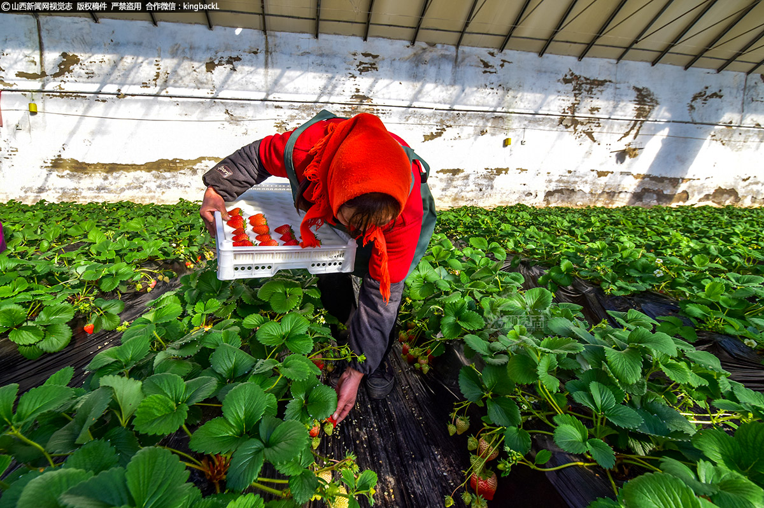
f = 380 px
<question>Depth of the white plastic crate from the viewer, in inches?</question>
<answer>40.2 in</answer>
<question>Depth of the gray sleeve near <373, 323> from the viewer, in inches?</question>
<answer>40.1 in</answer>
